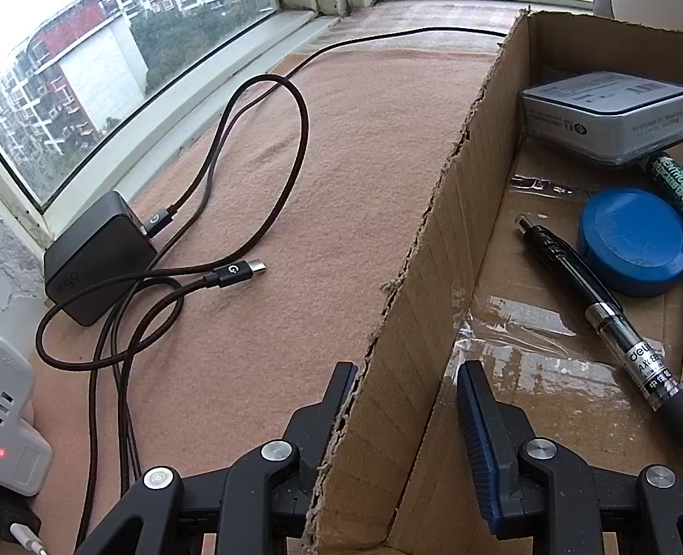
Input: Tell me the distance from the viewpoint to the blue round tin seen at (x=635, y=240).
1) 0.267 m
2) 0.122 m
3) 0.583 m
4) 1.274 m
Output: 2
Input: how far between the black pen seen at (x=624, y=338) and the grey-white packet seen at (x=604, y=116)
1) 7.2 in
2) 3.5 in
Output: 2
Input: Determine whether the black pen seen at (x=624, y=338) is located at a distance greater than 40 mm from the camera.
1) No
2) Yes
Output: 2
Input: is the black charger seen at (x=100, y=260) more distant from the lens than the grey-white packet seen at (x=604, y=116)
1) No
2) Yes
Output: 2
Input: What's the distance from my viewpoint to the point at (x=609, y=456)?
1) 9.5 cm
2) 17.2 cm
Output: 1
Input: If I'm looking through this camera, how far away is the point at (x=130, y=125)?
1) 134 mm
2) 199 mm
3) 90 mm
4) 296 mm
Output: 4
